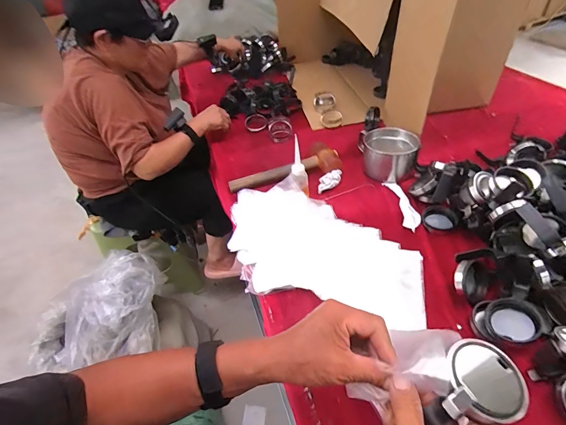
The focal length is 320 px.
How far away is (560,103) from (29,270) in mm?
2367

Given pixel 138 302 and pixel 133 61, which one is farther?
pixel 133 61

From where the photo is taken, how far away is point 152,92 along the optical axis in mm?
1149

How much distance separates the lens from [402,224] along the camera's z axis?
71.6 cm

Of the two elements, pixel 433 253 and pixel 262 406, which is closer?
pixel 433 253

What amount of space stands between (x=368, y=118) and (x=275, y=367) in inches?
35.17

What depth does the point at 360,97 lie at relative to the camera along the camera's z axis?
1252 millimetres

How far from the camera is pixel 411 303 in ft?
1.866

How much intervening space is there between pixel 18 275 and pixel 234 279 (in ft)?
3.564

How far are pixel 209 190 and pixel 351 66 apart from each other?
0.907 meters

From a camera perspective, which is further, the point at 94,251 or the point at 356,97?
the point at 94,251

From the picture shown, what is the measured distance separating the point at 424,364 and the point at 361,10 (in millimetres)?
1551

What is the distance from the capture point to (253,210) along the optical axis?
721 mm

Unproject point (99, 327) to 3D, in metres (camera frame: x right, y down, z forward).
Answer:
(-0.638, 0.397, 1.119)

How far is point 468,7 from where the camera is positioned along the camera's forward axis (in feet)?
3.067

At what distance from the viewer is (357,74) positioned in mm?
1410

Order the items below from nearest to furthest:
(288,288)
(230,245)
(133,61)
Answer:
1. (288,288)
2. (230,245)
3. (133,61)

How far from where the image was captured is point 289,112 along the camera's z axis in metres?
1.157

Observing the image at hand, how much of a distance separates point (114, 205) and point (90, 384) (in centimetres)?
85.5

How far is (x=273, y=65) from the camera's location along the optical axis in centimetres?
147.3

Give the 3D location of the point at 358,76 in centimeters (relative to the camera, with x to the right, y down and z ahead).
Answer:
(32.4, -58.7, 139.4)

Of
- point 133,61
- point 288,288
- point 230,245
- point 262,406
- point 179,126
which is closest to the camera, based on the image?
point 288,288

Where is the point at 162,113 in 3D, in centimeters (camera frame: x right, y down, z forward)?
(-43.2, -35.4, 115.5)
